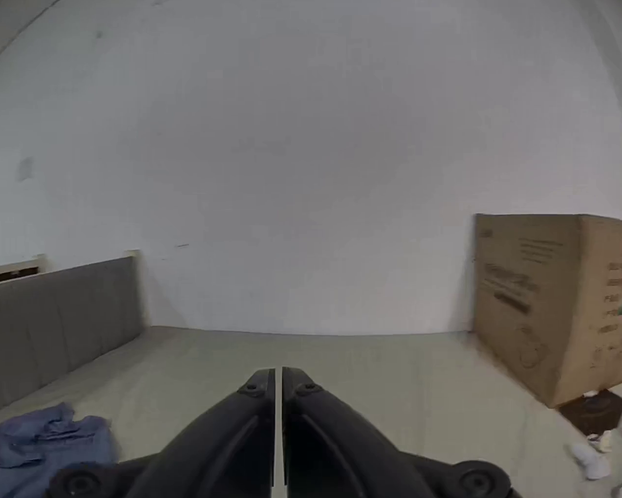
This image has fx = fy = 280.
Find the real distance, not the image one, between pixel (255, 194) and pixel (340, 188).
34.6 centimeters
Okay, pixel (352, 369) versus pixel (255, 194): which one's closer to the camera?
pixel (352, 369)
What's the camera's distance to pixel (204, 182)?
111.2 centimeters
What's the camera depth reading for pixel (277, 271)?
112.9 centimeters
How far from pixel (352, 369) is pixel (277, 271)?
49.7 centimeters
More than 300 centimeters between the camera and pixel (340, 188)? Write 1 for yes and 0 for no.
0
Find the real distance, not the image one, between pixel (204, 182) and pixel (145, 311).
69.8 centimeters
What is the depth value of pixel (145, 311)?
116.9 centimeters
